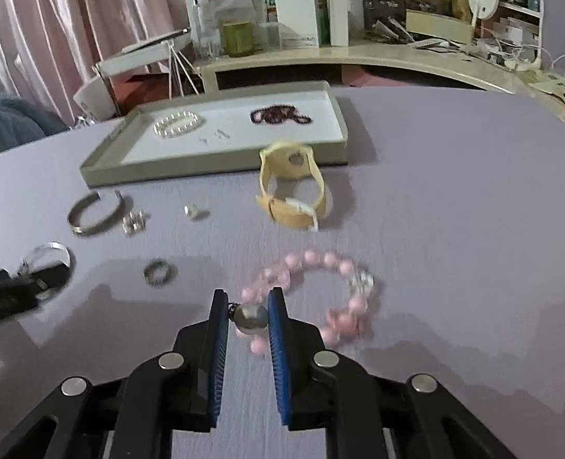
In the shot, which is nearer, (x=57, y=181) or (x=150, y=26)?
(x=57, y=181)

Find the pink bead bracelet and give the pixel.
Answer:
(314, 292)

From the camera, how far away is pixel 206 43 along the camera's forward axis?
28.35 inches

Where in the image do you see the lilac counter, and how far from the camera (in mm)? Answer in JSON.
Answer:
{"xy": [456, 204], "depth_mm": 250}

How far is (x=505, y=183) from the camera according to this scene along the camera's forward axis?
0.870 feet

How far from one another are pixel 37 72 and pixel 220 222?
125.9cm

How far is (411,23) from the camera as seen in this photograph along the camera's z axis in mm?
779

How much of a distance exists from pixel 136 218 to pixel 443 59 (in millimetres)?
815

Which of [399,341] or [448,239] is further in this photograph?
[448,239]

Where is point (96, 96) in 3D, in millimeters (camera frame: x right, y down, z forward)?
(-455, -331, 648)

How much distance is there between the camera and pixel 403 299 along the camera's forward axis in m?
0.191

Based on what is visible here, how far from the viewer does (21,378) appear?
6.02 inches

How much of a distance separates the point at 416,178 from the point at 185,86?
2.156ft

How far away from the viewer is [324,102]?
1.385 feet

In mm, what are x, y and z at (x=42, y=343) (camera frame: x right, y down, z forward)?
(-174, 88, 177)

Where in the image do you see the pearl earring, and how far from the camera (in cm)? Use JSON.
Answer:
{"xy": [250, 316], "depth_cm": 11.9}

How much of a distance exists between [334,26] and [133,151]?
0.673 meters

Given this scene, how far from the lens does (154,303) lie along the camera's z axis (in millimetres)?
203

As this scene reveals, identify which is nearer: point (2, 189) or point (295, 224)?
point (295, 224)

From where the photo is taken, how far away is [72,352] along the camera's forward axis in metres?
0.173
